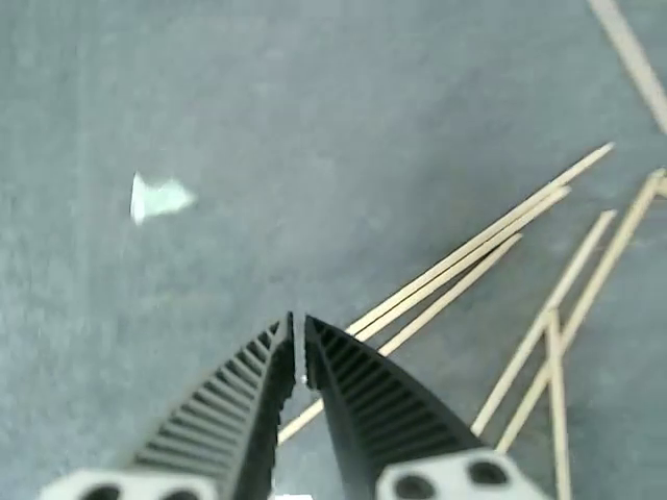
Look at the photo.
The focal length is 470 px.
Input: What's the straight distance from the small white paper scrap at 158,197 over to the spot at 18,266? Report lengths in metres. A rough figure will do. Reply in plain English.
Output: Between the small white paper scrap at 158,197 and the spot at 18,266, the distance is 0.08 metres.
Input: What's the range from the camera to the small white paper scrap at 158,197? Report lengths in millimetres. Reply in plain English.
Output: From the viewpoint of this photo, the small white paper scrap at 158,197 is 250 millimetres away.
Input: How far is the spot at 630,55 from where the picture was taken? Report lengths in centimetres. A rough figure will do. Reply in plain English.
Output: The distance between the lens and the spot at 630,55 is 25 centimetres.
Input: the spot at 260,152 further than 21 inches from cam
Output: nope
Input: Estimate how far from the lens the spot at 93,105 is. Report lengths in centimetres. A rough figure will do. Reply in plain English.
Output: From the lens, the spot at 93,105 is about 25 centimetres away.
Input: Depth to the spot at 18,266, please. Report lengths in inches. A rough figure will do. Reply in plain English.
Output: In camera coordinates, the spot at 18,266 has a depth of 10 inches.
